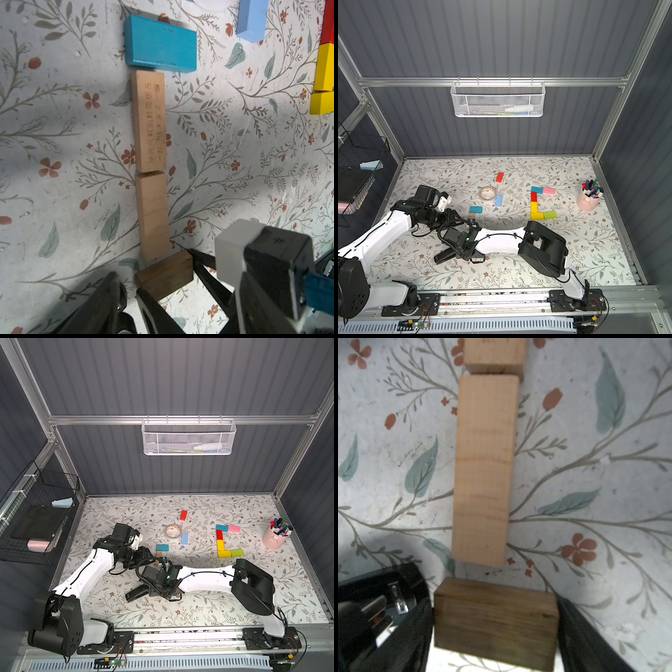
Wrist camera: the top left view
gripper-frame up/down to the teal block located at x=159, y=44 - Up: 9.5 centimeters
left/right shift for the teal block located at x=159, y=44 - Left: 1.4 centimeters
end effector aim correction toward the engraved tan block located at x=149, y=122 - Left: 2.3 centimeters, up: 4.3 centimeters
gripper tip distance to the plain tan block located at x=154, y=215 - 9.0 centimeters
